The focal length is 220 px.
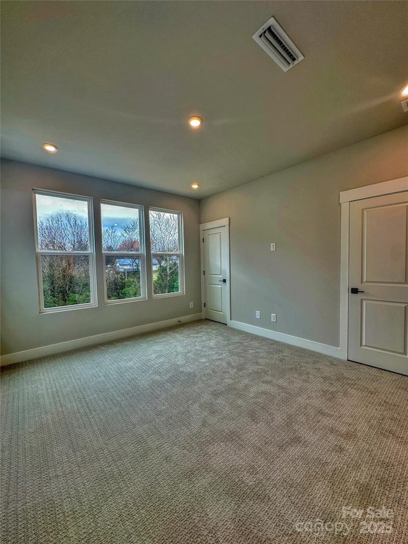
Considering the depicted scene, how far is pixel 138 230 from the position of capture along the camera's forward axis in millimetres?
4113

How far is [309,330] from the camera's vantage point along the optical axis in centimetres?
316

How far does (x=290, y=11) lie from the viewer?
1.25 metres

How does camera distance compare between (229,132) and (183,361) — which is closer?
(229,132)

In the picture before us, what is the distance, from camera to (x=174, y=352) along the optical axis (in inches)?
125

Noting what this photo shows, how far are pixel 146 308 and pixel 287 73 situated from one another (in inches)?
148

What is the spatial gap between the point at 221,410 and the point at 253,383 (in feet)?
1.81

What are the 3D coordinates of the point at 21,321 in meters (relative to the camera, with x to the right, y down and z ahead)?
(-2.50, 0.67, 3.00)

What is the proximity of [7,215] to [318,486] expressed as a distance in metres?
4.13

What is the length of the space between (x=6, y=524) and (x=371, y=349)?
11.1 ft

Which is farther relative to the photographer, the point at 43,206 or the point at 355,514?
the point at 43,206

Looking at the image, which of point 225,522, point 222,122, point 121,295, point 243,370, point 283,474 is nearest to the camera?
point 225,522

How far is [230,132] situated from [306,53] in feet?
3.19

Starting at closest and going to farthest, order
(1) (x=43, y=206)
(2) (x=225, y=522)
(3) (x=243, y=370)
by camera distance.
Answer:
1. (2) (x=225, y=522)
2. (3) (x=243, y=370)
3. (1) (x=43, y=206)

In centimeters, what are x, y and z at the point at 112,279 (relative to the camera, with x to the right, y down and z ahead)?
(-159, 13, 381)

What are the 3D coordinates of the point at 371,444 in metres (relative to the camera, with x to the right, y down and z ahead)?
(1.17, 1.21, 1.53)

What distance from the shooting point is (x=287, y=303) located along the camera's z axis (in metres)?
3.41

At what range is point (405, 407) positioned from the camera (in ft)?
6.21

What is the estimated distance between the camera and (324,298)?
2.99 meters

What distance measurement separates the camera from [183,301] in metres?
4.72

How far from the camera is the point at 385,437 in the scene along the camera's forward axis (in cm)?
158

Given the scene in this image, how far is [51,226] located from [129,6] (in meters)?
2.87

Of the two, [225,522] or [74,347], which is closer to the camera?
[225,522]
